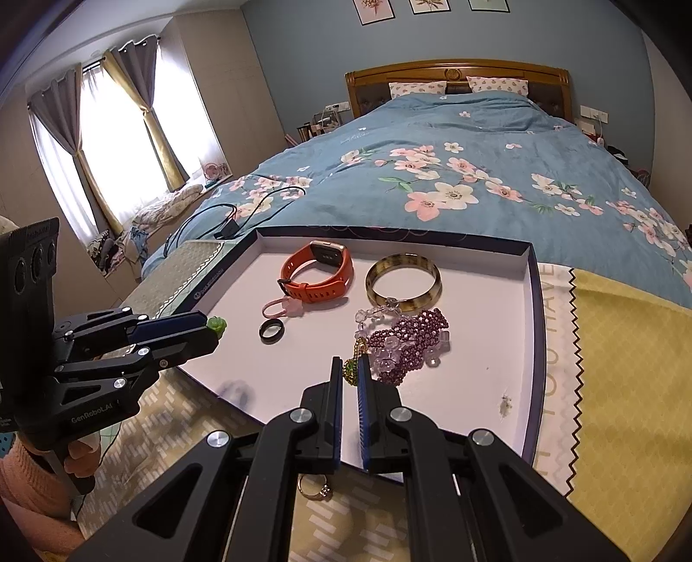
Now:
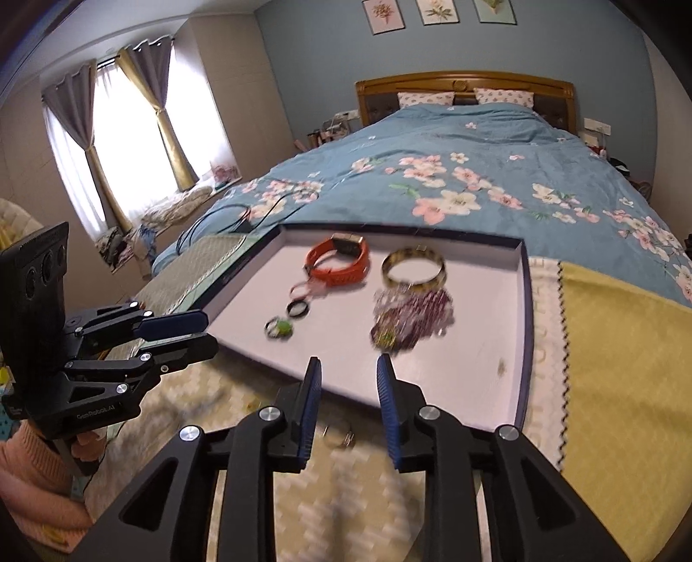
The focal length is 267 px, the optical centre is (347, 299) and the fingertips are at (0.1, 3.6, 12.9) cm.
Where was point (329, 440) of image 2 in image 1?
[304, 490]
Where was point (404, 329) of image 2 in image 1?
[391, 359]
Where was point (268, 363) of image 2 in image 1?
[233, 402]
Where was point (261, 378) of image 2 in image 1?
[231, 415]
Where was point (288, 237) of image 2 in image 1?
[265, 244]
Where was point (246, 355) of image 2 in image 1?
[212, 389]
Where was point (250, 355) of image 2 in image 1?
[215, 390]
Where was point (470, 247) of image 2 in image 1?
[469, 253]
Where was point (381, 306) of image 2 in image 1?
[364, 329]
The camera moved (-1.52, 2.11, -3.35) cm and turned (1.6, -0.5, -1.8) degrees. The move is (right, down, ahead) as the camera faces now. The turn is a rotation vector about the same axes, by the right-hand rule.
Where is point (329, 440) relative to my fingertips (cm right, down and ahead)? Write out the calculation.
In image 1: (304, 490)
Lens distortion: too large to triangulate
Estimated depth ≈ 15.3 cm
Right of the camera ≈ -1.1 cm
Down from the camera ≈ 9.1 cm
Offset = (right, down, depth) − fingertips = (-1.1, 9.1, 15.3) − (0.1, 3.6, 12.9) = (-1.2, 5.5, 2.4) cm
Is that point where the fingertips would close? no
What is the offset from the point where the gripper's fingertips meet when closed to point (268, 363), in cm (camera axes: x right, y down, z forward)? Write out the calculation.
In image 1: (233, 402)
Lens distortion: too large to triangulate
Estimated depth ≈ 17.1 cm
Right of the camera ≈ -5.3 cm
Down from the camera ≈ 4.4 cm
Offset = (right, down, depth) − fingertips = (-5.3, 4.4, 17.1) − (0.1, 3.6, 12.9) = (-5.4, 0.8, 4.2) cm
Is that point where the fingertips would close? no
